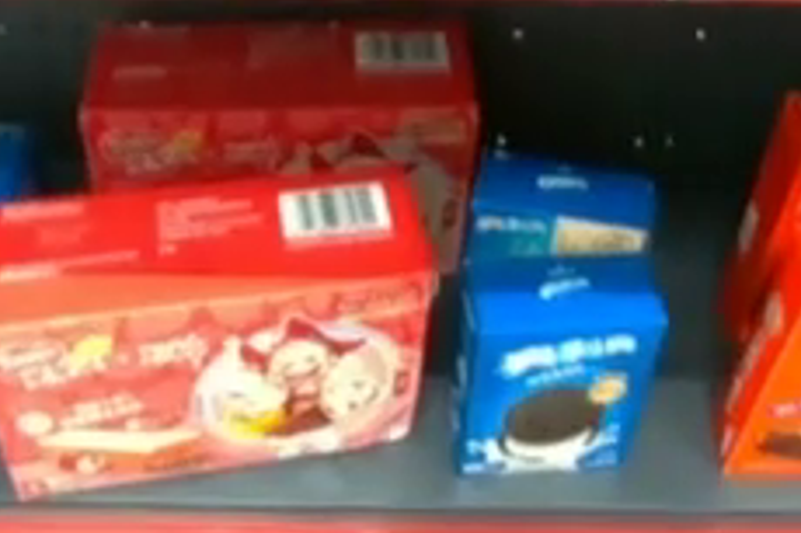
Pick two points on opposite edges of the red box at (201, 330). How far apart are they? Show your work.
Actual size ≈ 16.1 cm
Edge pixels: (181, 185), (221, 468)
Apparent size = √((221 − 181)² + (468 − 185)²) = 286 px
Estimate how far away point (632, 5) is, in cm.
71.8
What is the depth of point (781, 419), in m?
0.605
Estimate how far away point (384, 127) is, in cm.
65.1
